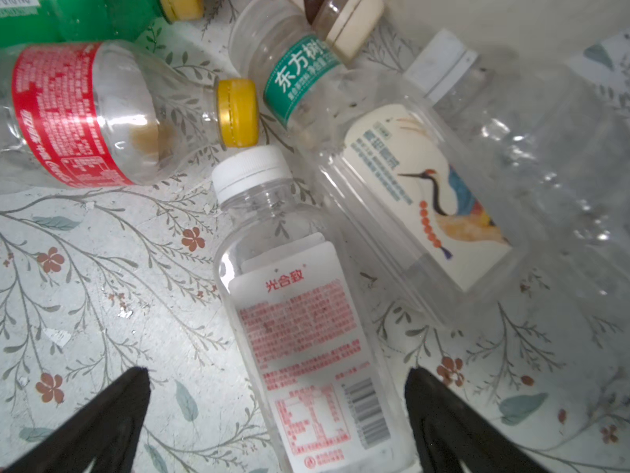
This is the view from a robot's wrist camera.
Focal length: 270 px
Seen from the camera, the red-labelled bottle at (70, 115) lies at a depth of 8.9 centimeters.
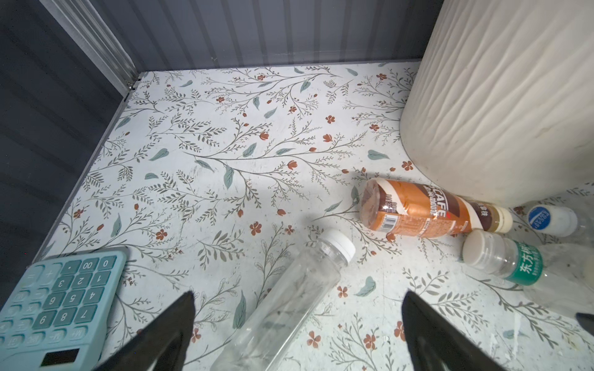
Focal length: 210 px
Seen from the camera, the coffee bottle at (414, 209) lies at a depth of 21.6 centimeters.
